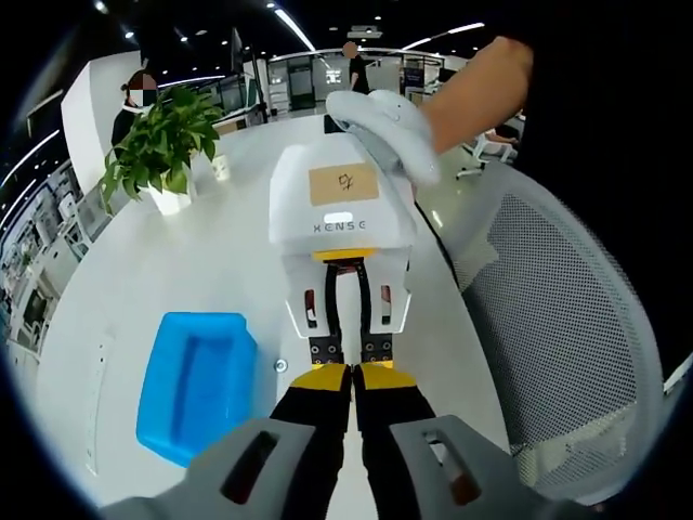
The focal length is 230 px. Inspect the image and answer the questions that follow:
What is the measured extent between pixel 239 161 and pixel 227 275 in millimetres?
604

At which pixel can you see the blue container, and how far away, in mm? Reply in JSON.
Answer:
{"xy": [194, 384], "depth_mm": 191}

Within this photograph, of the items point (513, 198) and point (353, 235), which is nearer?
point (353, 235)

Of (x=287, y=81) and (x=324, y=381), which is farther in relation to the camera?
(x=287, y=81)

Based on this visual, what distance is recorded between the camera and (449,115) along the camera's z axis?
0.171 m

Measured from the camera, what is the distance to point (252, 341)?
223mm

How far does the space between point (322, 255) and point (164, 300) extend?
36.2 cm

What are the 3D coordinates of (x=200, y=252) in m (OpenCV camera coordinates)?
(-0.279, -0.014, 0.361)

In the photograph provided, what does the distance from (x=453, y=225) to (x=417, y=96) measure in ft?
17.086

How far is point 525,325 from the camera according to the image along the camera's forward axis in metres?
0.195

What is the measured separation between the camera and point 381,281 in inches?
5.83

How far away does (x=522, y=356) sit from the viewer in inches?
7.33

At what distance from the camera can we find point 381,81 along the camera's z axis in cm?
426.6

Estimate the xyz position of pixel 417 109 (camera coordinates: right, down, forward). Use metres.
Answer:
(0.026, -0.060, 0.074)

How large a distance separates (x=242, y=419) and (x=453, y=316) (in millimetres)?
258

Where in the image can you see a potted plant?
[164, 142]

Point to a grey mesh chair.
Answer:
(553,325)

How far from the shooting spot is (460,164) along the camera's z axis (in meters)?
2.594

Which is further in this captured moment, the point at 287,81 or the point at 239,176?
the point at 287,81

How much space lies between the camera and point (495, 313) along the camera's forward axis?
246 millimetres
